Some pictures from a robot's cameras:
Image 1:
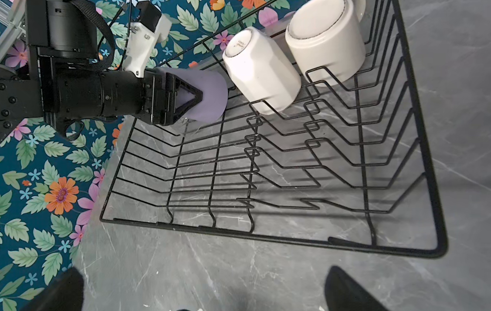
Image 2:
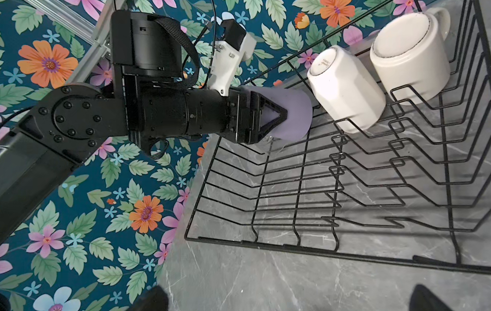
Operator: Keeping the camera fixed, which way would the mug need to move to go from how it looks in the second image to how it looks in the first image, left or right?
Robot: left
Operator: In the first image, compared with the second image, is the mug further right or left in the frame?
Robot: left
